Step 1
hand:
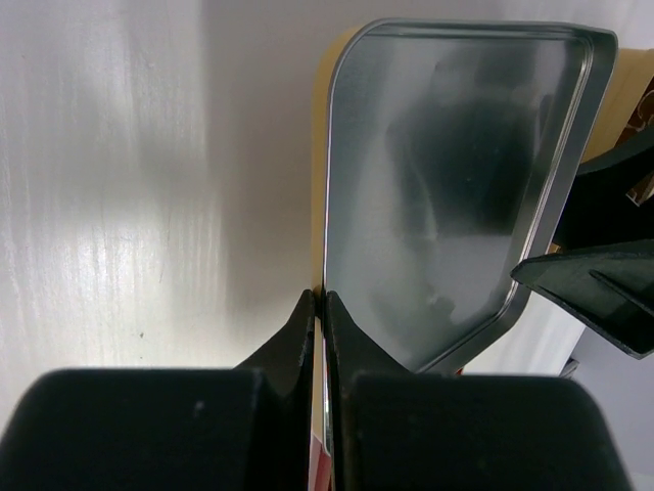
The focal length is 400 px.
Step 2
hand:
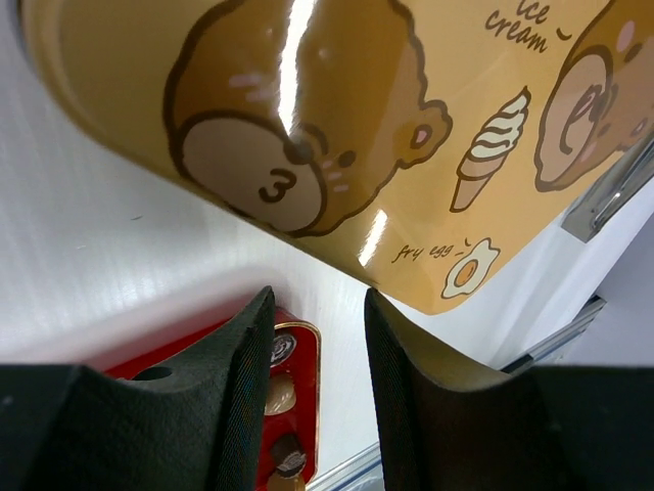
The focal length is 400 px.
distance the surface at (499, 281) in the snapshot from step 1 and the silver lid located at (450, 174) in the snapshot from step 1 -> They're about 11.7 centimeters apart.
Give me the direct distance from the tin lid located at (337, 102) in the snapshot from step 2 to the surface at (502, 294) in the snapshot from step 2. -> They're about 34.1 centimeters apart.
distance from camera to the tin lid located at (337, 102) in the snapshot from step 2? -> 9.2 centimeters, roughly.
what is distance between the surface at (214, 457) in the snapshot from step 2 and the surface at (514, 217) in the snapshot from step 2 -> Just about 13.7 centimeters.
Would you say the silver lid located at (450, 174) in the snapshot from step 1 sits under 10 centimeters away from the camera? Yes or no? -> no
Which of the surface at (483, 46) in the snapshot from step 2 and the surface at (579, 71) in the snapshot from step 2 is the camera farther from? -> The surface at (579, 71) in the snapshot from step 2 sits farther back.
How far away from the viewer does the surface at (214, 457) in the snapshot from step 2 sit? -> It's roughly 6.5 centimeters from the lens.
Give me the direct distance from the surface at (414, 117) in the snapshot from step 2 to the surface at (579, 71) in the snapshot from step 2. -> My estimate is 5.8 centimeters.
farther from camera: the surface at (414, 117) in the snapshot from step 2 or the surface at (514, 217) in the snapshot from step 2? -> The surface at (514, 217) in the snapshot from step 2 sits farther back.
